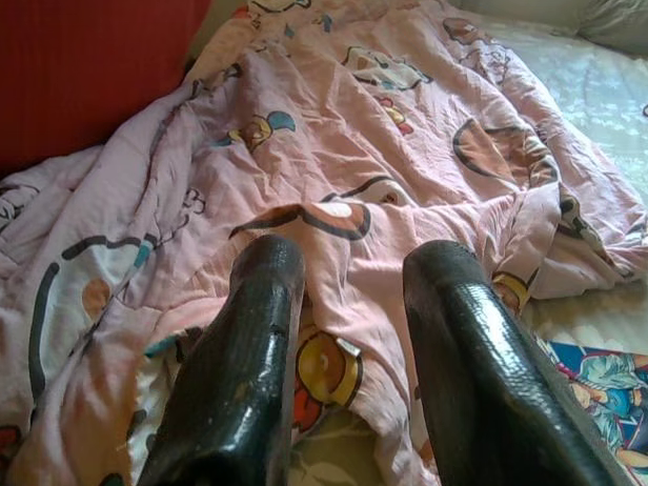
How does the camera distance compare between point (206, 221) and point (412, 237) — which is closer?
point (412, 237)

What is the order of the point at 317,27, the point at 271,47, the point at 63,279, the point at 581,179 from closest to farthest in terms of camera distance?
1. the point at 63,279
2. the point at 581,179
3. the point at 271,47
4. the point at 317,27

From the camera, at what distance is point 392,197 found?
0.565 m

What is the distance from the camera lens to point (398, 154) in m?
0.642

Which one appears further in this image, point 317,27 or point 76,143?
point 317,27

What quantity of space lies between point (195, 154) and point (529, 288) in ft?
1.471

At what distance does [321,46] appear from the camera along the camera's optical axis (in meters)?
0.898

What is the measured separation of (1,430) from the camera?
12.66 inches

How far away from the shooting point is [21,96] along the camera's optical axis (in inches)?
14.70

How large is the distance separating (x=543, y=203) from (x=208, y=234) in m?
0.377

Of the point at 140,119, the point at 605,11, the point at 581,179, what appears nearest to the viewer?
the point at 140,119

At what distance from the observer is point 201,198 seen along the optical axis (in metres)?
0.524

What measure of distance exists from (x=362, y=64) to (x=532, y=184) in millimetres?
437

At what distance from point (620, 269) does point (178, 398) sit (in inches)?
23.06

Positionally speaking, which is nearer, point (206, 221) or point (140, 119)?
point (206, 221)

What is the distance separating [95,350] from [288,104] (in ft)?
1.558

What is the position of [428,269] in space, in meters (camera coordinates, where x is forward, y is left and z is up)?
(0.088, -0.022, -0.006)

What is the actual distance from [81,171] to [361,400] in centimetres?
37.3

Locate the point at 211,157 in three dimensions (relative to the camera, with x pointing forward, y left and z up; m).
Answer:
(0.575, 0.153, 0.117)

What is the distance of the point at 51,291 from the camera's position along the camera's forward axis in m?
0.357

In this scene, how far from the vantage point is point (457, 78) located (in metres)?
0.872

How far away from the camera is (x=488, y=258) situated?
45.2cm

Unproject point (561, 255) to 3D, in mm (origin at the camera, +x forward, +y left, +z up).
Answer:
(498, -279, -14)
